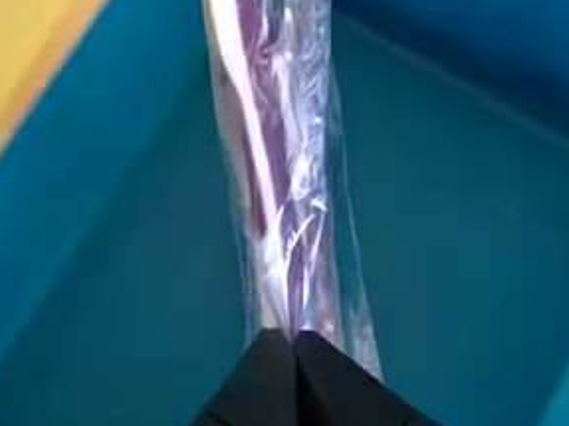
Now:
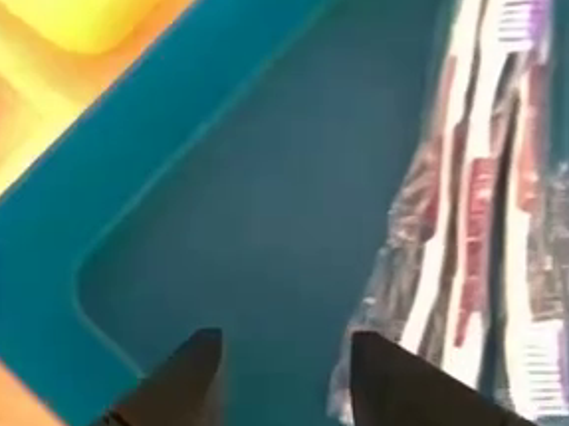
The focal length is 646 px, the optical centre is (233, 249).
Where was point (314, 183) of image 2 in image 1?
[130, 373]
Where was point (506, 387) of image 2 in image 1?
out of view
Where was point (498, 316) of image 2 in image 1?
out of view
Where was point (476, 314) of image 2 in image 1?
out of view
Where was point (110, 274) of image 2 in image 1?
out of view
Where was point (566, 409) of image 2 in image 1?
out of view
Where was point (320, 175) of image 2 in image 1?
[135, 364]
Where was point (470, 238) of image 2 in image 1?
hidden
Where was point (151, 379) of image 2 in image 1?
on the gripper
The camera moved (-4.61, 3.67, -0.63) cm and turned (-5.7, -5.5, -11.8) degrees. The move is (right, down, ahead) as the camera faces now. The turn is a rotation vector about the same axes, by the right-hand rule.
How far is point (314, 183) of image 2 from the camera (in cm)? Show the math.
In image 1: (130, 373)
Lens distortion: small
Corrected for the turn = (130, 373) rotated by (5.7, 5.5, 11.8) degrees = (177, 290)
Disparity in x = 177 − 314 = -137 px
Pixels from centre = 177 − 233 = -56 px
Depth = (focal length × move right − pixels from centre × move ahead) ÷ disparity = (646 × (-4.61) − (-56) × (-0.63)) ÷ (-137) = (-2978.06 − 35.28) ÷ (-137) = -3013.34 ÷ (-137) = 22.0 cm
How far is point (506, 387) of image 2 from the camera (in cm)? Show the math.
In image 1: out of view, so can't triangulate
Estimated depth ≈ 19.7 cm
